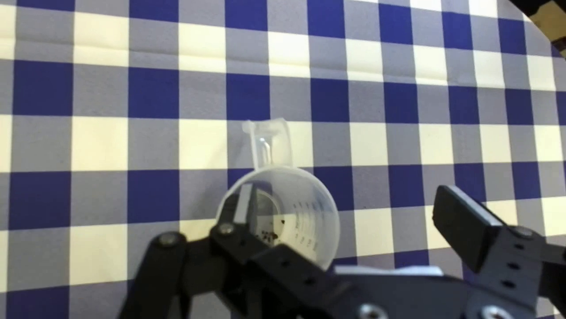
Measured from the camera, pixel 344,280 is 9.4 centimeters away.
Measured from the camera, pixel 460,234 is 13.8 centimeters away.
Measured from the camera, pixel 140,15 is 28.7 centimeters away.
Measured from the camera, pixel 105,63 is 27.6 centimeters away.
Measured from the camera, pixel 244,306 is 10.6 centimeters away.
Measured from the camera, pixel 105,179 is 26.7 centimeters away.
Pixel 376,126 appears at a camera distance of 33.4 centimeters.
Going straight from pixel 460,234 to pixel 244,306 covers 9.5 centimeters.
